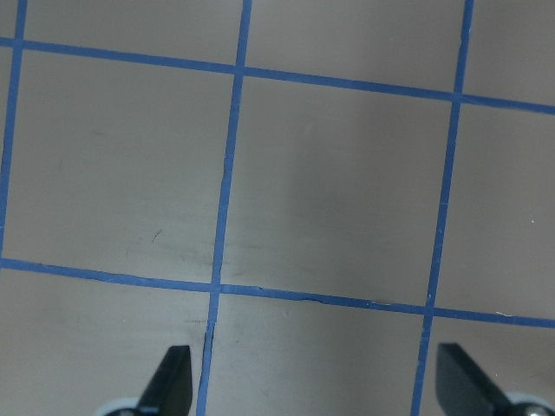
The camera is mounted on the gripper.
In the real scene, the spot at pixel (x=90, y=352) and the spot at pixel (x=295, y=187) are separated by 29.4 cm, point to point.
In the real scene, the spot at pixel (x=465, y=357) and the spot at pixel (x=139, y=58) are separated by 42.8 cm, point to point.
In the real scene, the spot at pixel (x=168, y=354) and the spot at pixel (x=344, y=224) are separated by 32.9 cm, point to point.
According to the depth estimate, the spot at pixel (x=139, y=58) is 43.6 cm from the camera.
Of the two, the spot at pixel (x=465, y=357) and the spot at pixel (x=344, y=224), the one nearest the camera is the spot at pixel (x=465, y=357).
